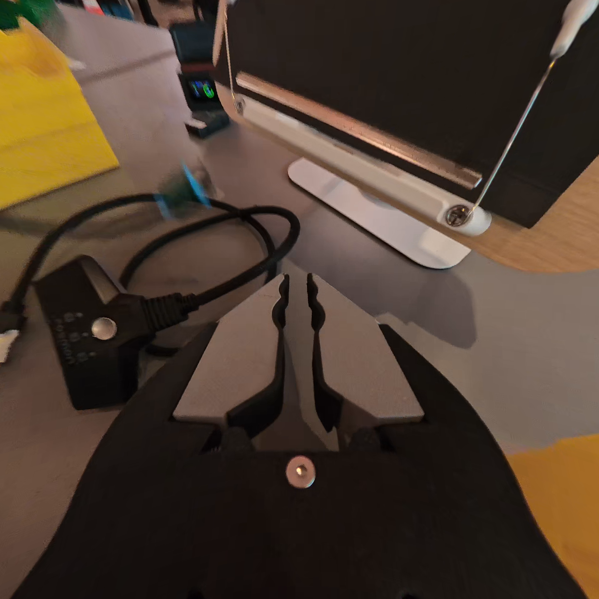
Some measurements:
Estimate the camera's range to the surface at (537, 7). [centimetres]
about 11.4 cm
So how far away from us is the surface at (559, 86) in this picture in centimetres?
about 11.6 cm
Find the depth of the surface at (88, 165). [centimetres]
about 30.4 cm
